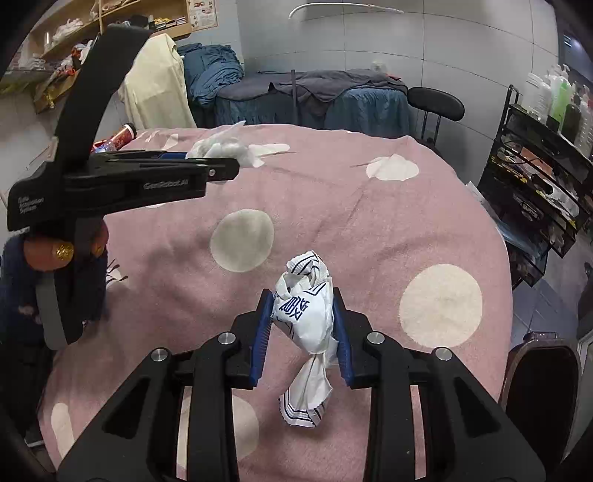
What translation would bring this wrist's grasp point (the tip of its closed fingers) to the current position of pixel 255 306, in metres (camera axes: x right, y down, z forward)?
(-0.041, 0.022, 0.066)

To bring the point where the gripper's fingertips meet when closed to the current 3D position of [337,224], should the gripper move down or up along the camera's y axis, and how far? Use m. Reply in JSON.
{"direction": "up", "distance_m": 0.051}

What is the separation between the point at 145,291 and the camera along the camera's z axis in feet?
0.599

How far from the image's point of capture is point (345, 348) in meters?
0.076

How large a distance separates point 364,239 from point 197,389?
0.169 metres

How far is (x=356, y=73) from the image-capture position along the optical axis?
0.808 m

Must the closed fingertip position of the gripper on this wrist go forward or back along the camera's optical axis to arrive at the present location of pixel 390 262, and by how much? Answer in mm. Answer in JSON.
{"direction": "forward", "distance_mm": 41}

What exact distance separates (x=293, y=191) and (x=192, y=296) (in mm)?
152

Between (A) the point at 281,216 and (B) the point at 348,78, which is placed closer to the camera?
(A) the point at 281,216

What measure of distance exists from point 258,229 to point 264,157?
14.0cm

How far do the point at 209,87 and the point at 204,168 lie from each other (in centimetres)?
183.5

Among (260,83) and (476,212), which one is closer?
(476,212)

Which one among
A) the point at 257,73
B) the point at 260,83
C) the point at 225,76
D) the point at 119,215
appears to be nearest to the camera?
the point at 119,215

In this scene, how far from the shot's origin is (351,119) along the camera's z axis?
0.789 metres

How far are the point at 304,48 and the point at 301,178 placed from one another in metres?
1.855

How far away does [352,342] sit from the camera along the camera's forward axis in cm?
7.8

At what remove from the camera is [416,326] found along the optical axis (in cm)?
13.4

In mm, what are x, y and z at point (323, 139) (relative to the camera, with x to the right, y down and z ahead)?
(36, -163, 344)

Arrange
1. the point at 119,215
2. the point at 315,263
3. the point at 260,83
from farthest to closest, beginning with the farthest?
the point at 260,83
the point at 119,215
the point at 315,263

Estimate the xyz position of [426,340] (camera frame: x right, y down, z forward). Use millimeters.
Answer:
(84, 67, 125)

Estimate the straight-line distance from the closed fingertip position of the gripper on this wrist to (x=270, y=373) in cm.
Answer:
6.9

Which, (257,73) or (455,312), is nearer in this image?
(455,312)

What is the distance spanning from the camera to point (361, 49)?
1.025m

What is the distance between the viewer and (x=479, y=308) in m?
0.128

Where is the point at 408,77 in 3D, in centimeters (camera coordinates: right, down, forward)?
(60.1, -90.4, 92.3)

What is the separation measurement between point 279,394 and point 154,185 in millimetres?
148

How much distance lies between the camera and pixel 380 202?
20.9 cm
